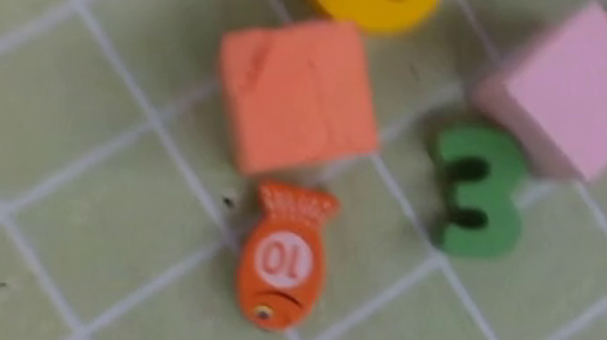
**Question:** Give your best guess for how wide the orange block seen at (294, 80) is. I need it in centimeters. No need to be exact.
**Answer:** Close to 4 cm.

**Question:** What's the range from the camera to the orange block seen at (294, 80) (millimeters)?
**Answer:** Close to 293 mm.

